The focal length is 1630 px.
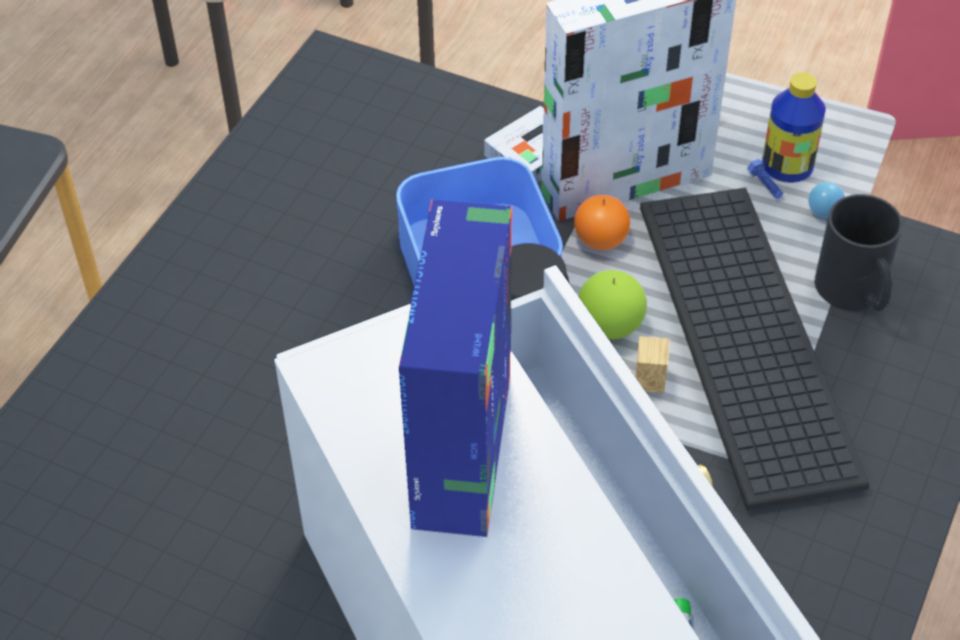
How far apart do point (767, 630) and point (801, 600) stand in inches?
12.27

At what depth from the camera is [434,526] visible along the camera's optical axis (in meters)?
1.309

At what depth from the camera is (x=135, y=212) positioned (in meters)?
2.956

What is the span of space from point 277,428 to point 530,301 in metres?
0.368

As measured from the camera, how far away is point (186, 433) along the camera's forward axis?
5.688 feet

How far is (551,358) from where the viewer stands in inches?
61.25

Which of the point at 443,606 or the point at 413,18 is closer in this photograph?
the point at 443,606

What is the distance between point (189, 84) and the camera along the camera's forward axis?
3.175 m

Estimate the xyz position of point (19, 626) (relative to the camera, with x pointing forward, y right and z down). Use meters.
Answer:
(1.587, -0.449, 0.299)

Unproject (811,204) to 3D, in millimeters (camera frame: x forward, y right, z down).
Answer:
(1906, 388, -135)

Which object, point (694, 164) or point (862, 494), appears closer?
point (862, 494)

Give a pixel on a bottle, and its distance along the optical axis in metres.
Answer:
(794,130), 1.897 metres

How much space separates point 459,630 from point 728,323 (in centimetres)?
65.8

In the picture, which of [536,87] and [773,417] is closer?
[773,417]

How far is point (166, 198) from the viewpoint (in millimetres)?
2978

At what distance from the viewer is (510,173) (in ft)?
6.231

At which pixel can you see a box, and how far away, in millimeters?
(631, 96), 1813 millimeters

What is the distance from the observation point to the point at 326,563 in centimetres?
158.2

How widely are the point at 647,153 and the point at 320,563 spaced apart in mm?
625
